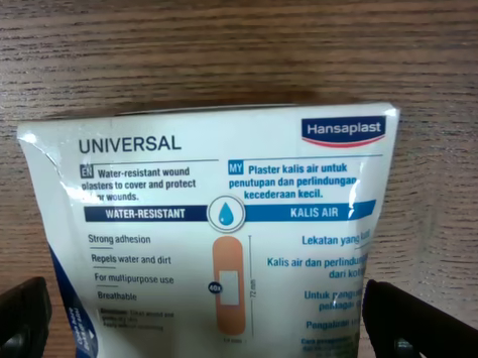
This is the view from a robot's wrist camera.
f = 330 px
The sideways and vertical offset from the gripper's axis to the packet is 0.1 centimetres left and 3.7 centimetres up.
